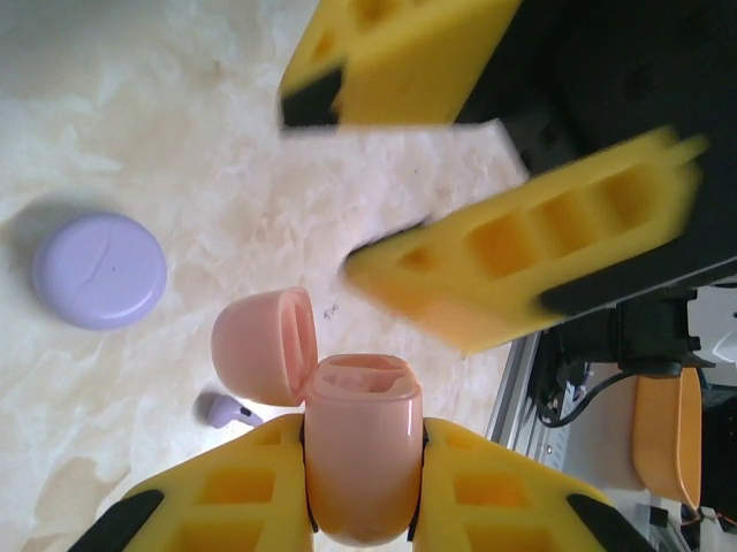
[request] Roughly how far is the closed round lilac case at (98,270) from the pink charging case at (359,450) in the actual scene?
[reply] approx 152 millimetres
[request] Judging by the image, how wide do you think the closed round lilac case at (98,270) is?
[reply] Maybe 47 millimetres.
[request] Need the closer of the pale marbled counter at (174,104) and the closed round lilac case at (98,270) to the camera.
[reply] The closed round lilac case, I think.
